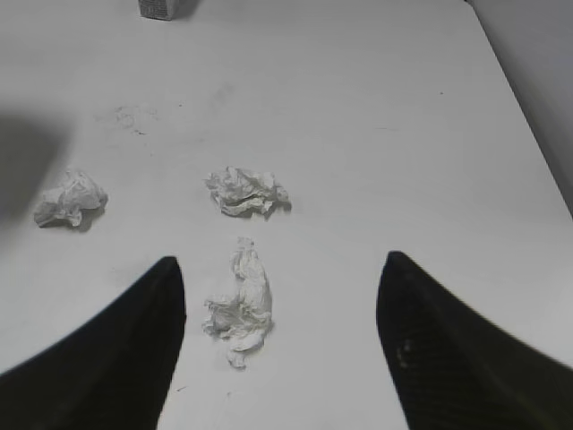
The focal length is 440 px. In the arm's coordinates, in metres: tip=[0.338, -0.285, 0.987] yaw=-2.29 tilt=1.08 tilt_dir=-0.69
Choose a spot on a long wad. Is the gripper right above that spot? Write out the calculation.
Long wad: at (243, 309)
Spot straight below the gripper: (297, 429)
Gap right in the picture ≈ -0.034 m
Gap up in the picture ≈ 0.070 m
Picture right, in the arm's axes = (cos(yaw), sin(yaw)) = (cos(-2.29), sin(-2.29)) = (-0.659, -0.752)
Picture up, in the arm's axes = (-sin(yaw), cos(yaw)) = (0.752, -0.659)
Move = gap right × picture right + gap up × picture up = -0.034 × (-0.659, -0.752) + 0.070 × (0.752, -0.659) = (0.075, -0.021) m
Goal = tip + move = (0.338, -0.285) + (0.075, -0.021) = (0.413, -0.306) m
Length of the move = √(0.075² + (-0.021)²) = 0.078 m
Lined up (within 0.02 m)? 0.078 ≥ 0.02, so no
